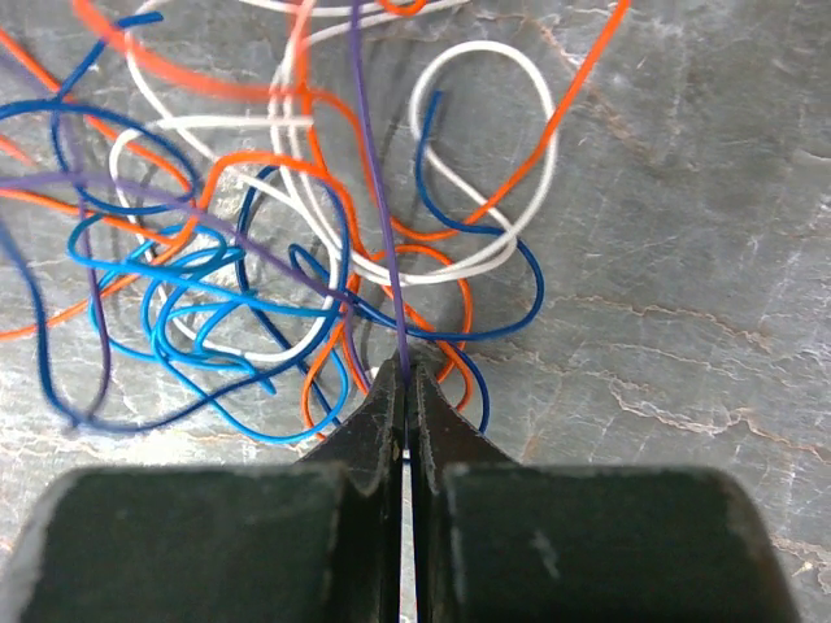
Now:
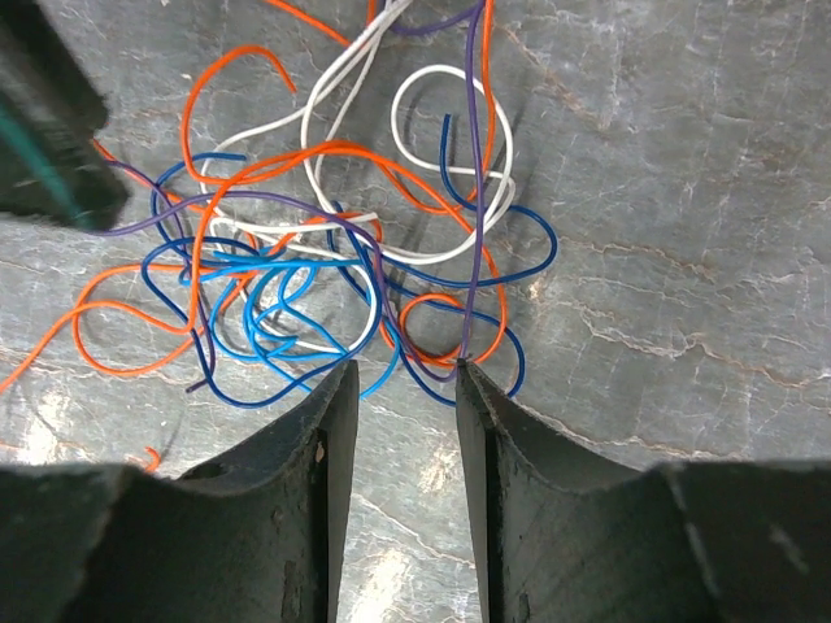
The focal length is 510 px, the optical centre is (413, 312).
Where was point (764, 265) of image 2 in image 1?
[828, 334]
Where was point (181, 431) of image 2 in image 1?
hidden
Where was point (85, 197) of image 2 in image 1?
moved
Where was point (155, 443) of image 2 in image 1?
hidden
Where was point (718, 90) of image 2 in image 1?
[805, 120]
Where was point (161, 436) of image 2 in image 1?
hidden
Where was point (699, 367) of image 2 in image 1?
[740, 446]
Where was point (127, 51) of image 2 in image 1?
out of view
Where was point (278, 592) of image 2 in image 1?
on the gripper
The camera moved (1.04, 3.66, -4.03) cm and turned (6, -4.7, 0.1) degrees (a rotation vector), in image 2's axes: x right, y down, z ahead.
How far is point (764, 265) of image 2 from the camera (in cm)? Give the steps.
In image 1: (828, 334)
Lens distortion: small
Corrected for the turn = (828, 334) rotated by (-6, 4.7, -0.1) degrees = (908, 391)
Disparity in x = 908 - 764 = 144 px
Pixels from centre = 908 - 413 = 495 px
Depth = (focal length · move right - pixels from centre · move ahead) / disparity = (510 · 1.04 - 495 · (-4.03)) / 144 = (530.4 - (-1994.85)) / 144 = 2525.25 / 144 = 17.5 cm
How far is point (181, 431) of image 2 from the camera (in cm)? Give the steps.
In image 1: hidden, so can't triangulate
Estimated depth ≈ 21.3 cm
